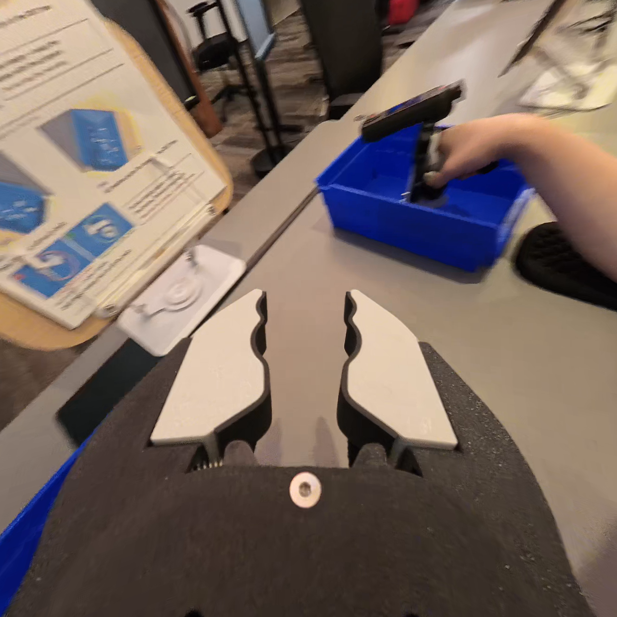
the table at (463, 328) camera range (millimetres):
352
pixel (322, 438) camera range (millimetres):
315
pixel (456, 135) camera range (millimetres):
347
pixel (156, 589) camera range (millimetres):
38
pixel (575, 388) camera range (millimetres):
288
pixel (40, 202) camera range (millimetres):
271
